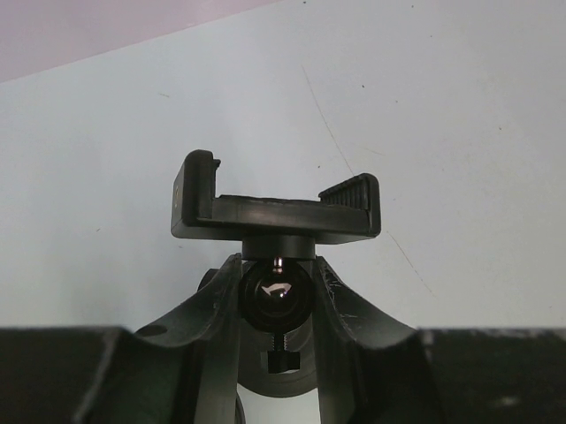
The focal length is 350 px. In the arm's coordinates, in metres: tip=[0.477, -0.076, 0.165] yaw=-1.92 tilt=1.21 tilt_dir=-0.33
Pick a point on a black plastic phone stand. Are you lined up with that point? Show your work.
Black plastic phone stand: pixel (274, 212)
Spot straight below the gripper: (281, 255)
Offset right in the picture ≈ 0.000 m
Offset up in the picture ≈ 0.005 m
Picture right, in the arm's axes = (cos(yaw), sin(yaw)) = (cos(-1.92), sin(-1.92)) = (-0.342, -0.940)
Picture up, in the arm's axes = (-sin(yaw), cos(yaw)) = (0.940, -0.342)
Move = offset right * picture right + offset up * picture up = 0.000 * (-0.342, -0.940) + 0.005 * (0.940, -0.342) = (0.005, -0.002) m
Goal = tip + move = (0.477, -0.076) + (0.005, -0.002) = (0.482, -0.078) m
Length of the move = sqrt(0.005^2 + (-0.002)^2) = 0.005 m
Lined up (within 0.02 m)? 0.005 < 0.02, so yes
